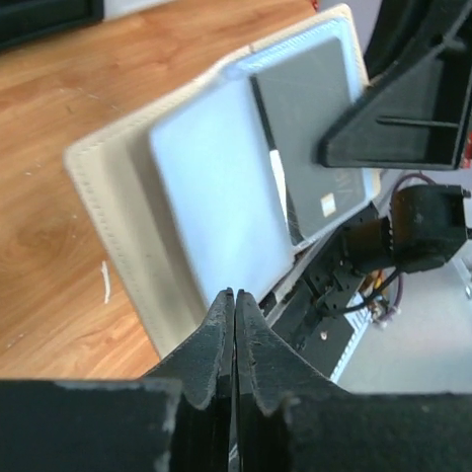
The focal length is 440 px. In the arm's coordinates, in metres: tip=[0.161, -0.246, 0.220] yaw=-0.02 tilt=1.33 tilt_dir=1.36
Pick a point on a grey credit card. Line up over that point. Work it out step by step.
Grey credit card: at (302, 86)
Where the gripper would land: (46, 357)
Error right in the picture ~ 0.025 m
Error up in the picture ~ 0.097 m
Picture right, in the arm's axes = (cos(yaw), sin(yaw)) = (cos(-0.02), sin(-0.02)) = (1.000, -0.020)
Picture up, in the arm's axes = (-sin(yaw), cos(yaw)) = (0.020, 1.000)
Move = error right * picture right + error up * picture up = 0.025 * (1.000, -0.020) + 0.097 * (0.020, 1.000) = (0.027, 0.097) m
Goal = tip + move = (0.161, -0.246) + (0.027, 0.097) = (0.188, -0.149) m
Distance to move = sqrt(0.027**2 + 0.097**2) = 0.101 m
Lined up already (within 0.02 m)? 0.101 >= 0.02, so no
